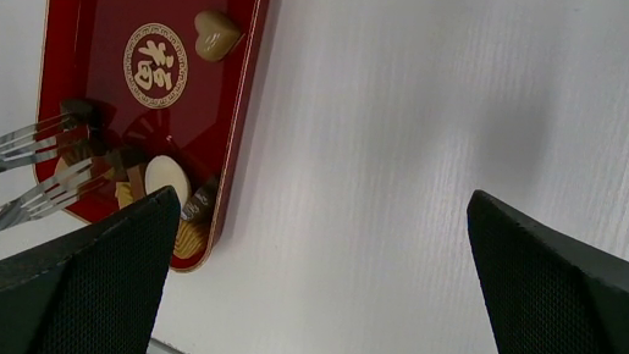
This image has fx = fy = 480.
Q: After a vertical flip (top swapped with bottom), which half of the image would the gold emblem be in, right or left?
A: left
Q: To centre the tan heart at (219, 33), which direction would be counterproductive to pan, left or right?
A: right
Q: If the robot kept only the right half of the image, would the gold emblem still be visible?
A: no
